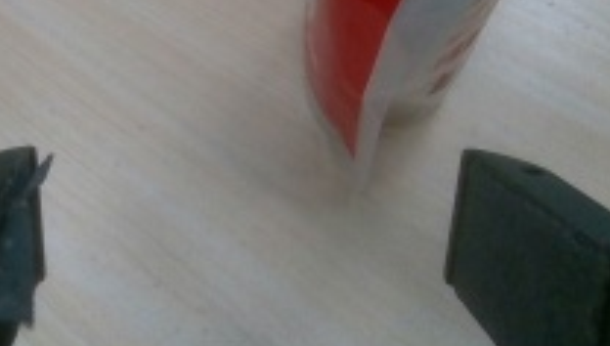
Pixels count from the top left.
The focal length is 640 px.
1. I want the one farther from the camera, point [95, 115] or point [162, 288].
A) point [95, 115] B) point [162, 288]
A) point [95, 115]
2. From this vantage point, how far off is point [309, 282]?
A) 88.8cm B) 16.2cm C) 28.5cm D) 50.3cm
B) 16.2cm
3. Checking: how far is point [162, 80] from my camera right now?
A) 12.2cm B) 19.1cm
B) 19.1cm
4. What's the z-distance of point [274, 19] from the camera?
A) 21.3cm B) 13.0cm
A) 21.3cm
5. Estimate how far from the lens point [552, 92] is.
A) 21.2cm B) 14.1cm C) 31.9cm D) 9.4cm
A) 21.2cm
6. Let me know the depth of point [221, 115].
A) 28.5cm B) 18.7cm
B) 18.7cm
